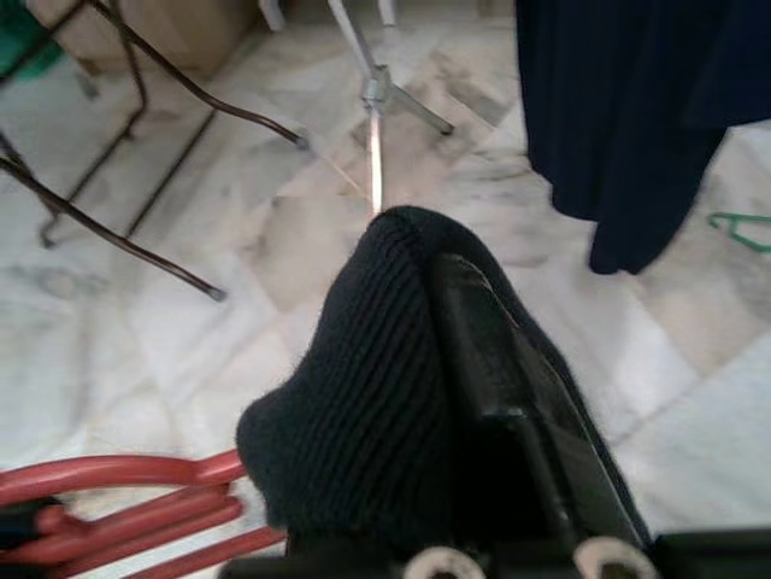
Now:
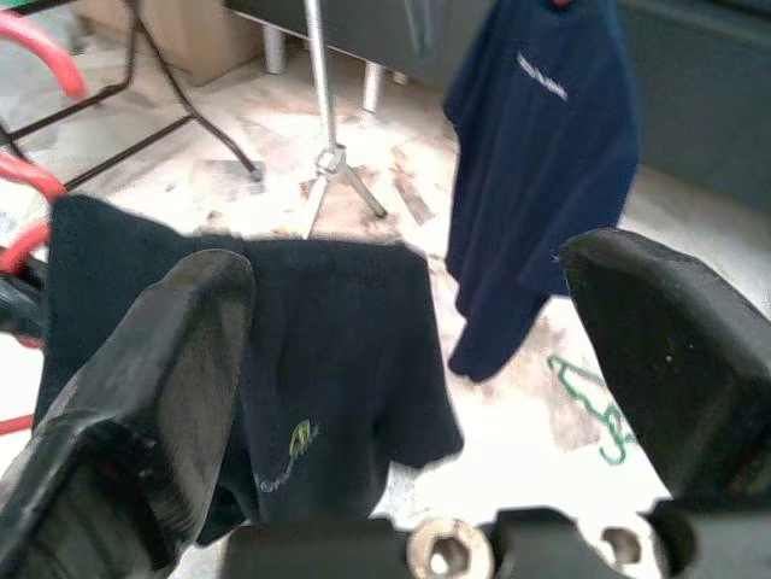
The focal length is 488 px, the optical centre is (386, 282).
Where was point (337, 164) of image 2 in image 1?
[385, 89]
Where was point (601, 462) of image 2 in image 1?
out of view
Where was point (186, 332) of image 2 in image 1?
on the gripper
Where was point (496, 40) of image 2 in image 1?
out of view
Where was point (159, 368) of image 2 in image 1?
on the gripper
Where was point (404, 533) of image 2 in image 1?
on the gripper
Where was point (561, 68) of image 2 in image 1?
out of view
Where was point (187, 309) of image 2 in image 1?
on the gripper
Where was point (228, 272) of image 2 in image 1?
on the gripper
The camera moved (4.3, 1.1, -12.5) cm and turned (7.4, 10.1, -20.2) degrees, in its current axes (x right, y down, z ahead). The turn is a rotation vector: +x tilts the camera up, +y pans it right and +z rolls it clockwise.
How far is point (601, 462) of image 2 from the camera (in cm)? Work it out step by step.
Same point in image 1: out of view, so can't triangulate
Depth: about 92.8 cm
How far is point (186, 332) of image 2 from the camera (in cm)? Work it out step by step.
Same point in image 1: it moves with the camera, so can't triangulate
Depth: about 6.7 cm
